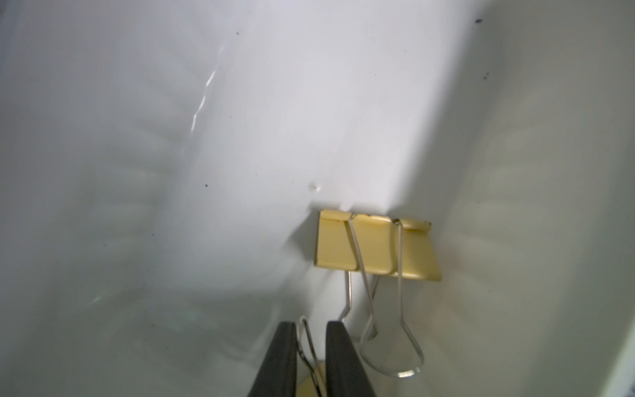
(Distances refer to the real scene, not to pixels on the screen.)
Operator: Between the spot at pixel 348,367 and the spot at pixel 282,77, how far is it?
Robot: 11 cm.
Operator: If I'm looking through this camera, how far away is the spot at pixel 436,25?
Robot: 11 cm.
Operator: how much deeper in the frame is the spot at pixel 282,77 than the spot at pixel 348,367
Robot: 4 cm.
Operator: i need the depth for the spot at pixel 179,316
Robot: 12 cm.
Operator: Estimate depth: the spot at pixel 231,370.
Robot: 12 cm.
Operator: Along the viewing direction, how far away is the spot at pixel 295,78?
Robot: 11 cm.
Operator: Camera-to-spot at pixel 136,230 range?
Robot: 11 cm.
